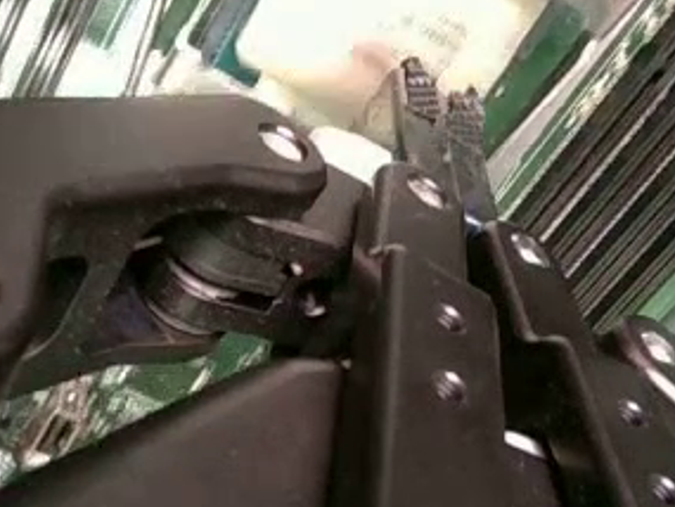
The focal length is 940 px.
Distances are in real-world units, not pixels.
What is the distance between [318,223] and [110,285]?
0.095 feet

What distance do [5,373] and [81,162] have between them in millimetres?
28

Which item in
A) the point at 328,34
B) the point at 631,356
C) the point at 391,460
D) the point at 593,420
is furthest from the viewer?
the point at 328,34

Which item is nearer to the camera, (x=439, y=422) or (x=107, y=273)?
(x=439, y=422)

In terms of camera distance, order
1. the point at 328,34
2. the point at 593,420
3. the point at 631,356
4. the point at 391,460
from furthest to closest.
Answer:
1. the point at 328,34
2. the point at 631,356
3. the point at 593,420
4. the point at 391,460

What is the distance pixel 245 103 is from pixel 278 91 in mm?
46

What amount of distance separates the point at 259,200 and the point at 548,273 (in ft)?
0.14

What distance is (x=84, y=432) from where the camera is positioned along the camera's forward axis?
0.696ft

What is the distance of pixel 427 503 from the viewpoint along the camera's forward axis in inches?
2.87

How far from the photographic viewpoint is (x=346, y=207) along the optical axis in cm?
13.1

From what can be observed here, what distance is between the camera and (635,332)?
0.425ft

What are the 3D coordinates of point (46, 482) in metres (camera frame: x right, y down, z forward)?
(-0.021, 0.017, 0.068)

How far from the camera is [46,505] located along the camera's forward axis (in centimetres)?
6.5

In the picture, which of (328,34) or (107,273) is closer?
(107,273)

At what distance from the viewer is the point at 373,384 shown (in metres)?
0.09

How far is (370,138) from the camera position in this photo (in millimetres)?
160

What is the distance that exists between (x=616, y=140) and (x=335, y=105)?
5.6 cm

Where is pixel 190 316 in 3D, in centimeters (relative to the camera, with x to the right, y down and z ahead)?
(-1.8, 0.8, 11.5)

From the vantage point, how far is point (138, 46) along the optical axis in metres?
0.17

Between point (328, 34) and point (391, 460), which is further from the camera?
point (328, 34)

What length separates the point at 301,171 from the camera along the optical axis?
0.384 ft

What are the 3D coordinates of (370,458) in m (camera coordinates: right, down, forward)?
(0.003, 0.017, 0.076)

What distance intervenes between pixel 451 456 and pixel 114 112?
0.179ft
